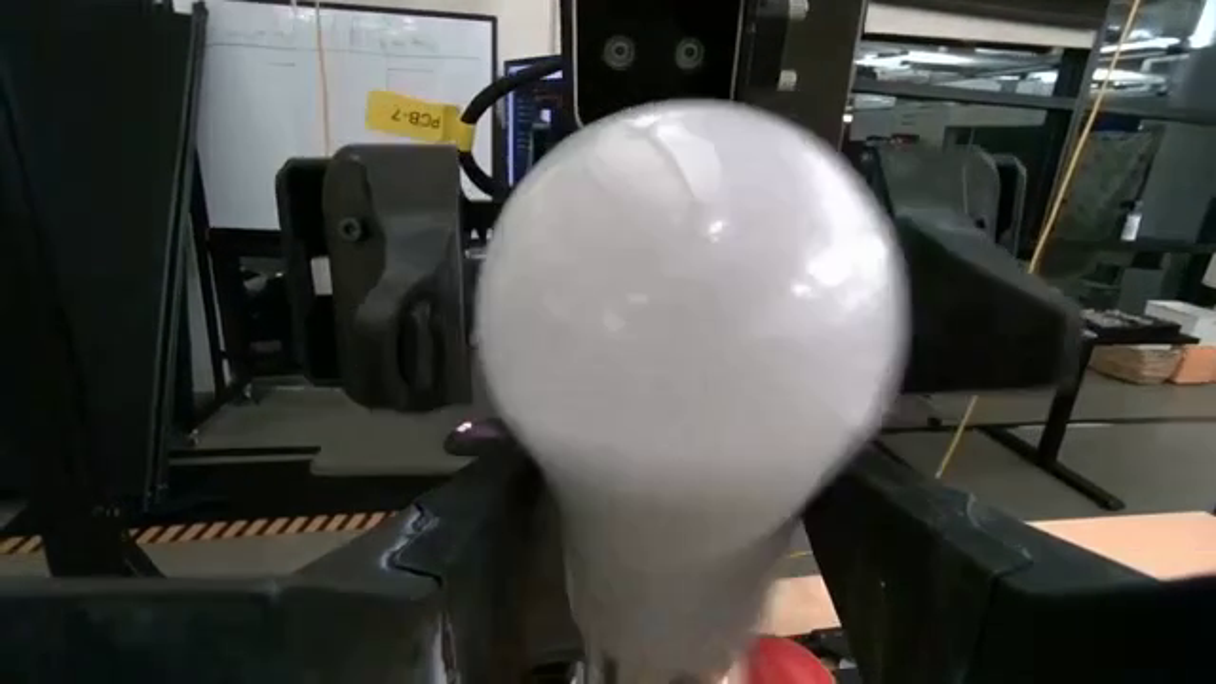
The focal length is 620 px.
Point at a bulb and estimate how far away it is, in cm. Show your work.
Position in the image: (694, 306)
Edges: (527, 447), (905, 304)
Apparent size = √((905 - 527)² + (447 - 304)²) = 404 px
Real size ≈ 4.7 cm
Distance = focal length · real size / apparent size = 620 · 4.7 / 404 = 7.2 cm
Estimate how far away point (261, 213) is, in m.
2.686
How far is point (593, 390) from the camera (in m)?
0.070
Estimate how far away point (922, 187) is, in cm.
12.3
